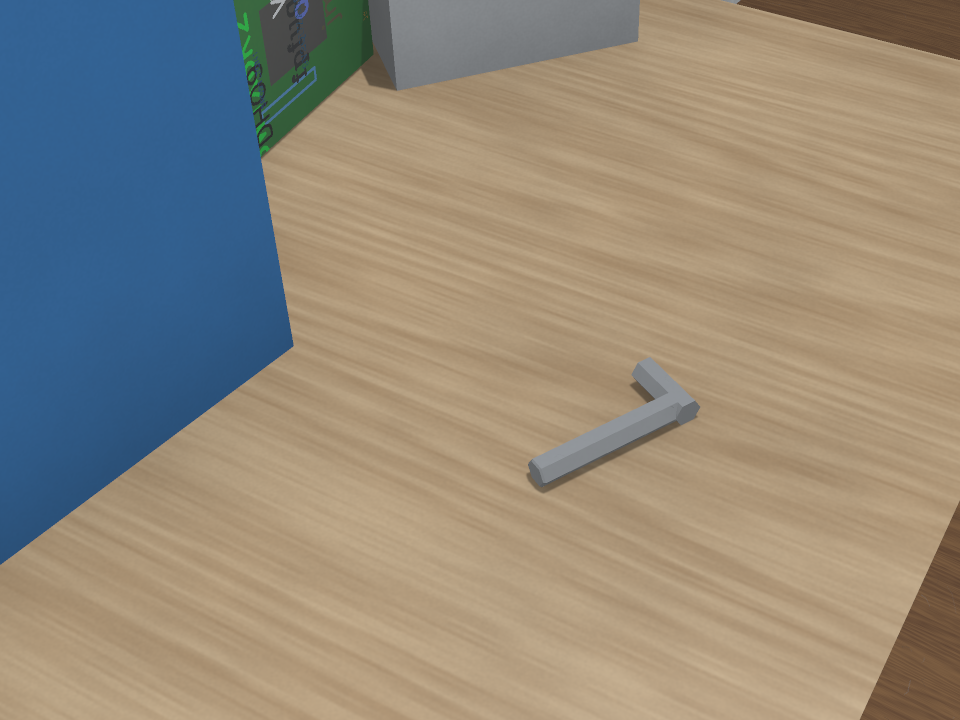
Checking: how far is the hex key at (x=621, y=427) from my camera right now? A rough figure will do.

~28 cm.

Range to point (x=415, y=63)? A rough figure will do.

~37 cm.

Give the depth of point (x=285, y=269) relative to the camera. A rough figure will do.

~32 cm.

When you look at this photo, can you tell me which of the two, point (x=64, y=529) or point (x=581, y=37), is positioned farther away from the camera that took it?

Point (x=581, y=37).

How far from the camera would you say point (x=25, y=677) is? A rough figure will do.

~25 cm.

Which has the larger depth value, point (x=277, y=285) or point (x=467, y=106)?

Point (x=467, y=106).

Please compute the straight-line distance between the hex key at (x=621, y=427) and point (x=415, y=63). A rough figure will do.

~14 cm.

